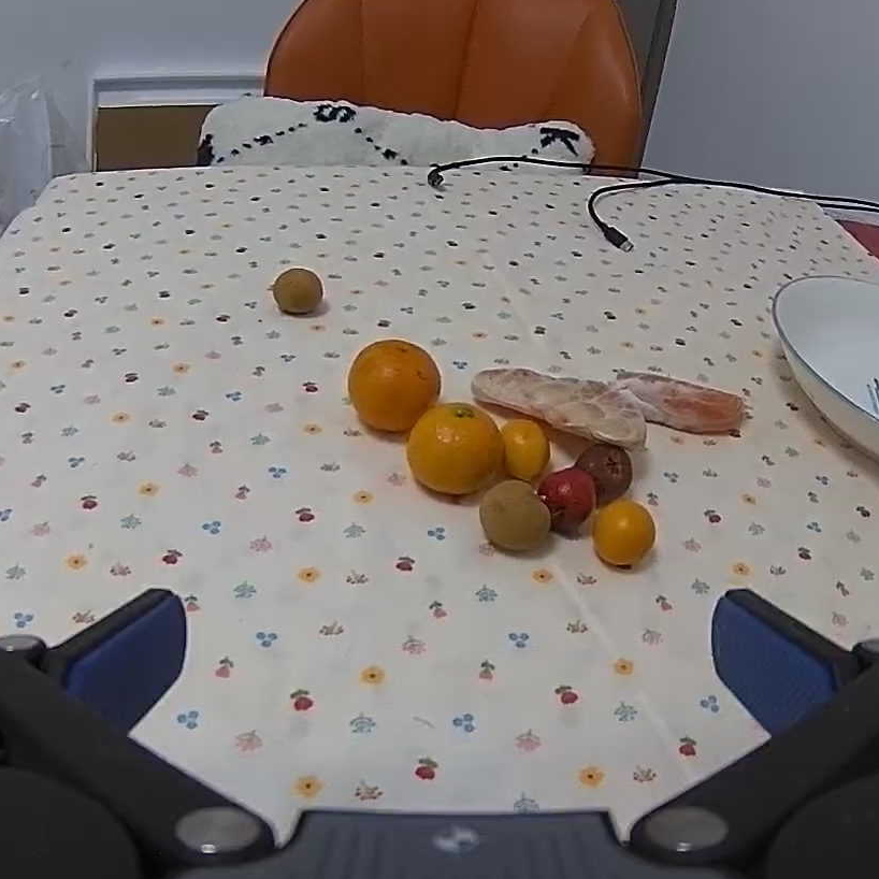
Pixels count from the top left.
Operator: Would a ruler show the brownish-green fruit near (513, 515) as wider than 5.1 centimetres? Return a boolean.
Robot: False
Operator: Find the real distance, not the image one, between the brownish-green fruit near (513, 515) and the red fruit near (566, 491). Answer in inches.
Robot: 1.1 inches.
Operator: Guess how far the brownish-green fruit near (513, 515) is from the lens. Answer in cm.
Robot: 30.5 centimetres.
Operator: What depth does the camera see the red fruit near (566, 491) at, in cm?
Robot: 31.8 centimetres.
